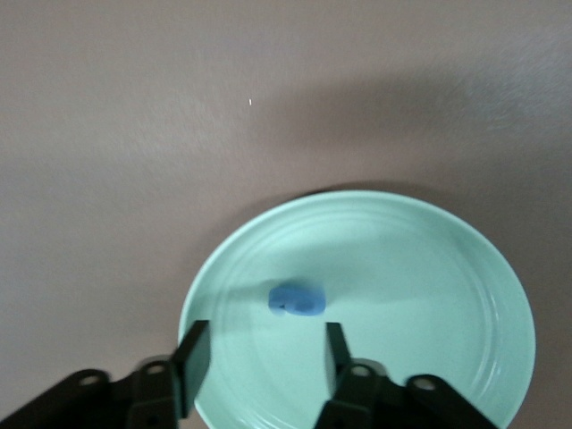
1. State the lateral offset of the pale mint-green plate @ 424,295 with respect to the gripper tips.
Close to 9.1 centimeters to the right.
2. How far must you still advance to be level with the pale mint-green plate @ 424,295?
Roughly 4.4 centimeters ahead of the tips.
